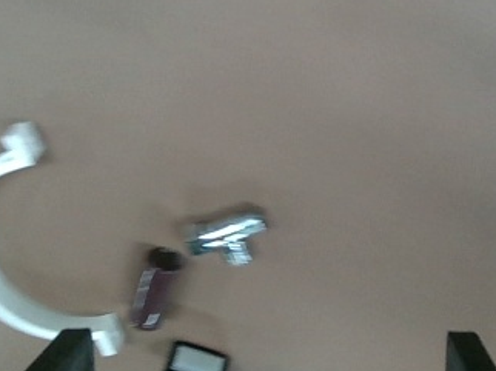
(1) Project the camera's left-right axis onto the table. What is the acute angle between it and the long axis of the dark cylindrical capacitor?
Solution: 71 degrees
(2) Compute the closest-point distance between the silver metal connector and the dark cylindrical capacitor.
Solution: 1.7 cm
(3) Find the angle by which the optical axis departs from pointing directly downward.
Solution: 26 degrees
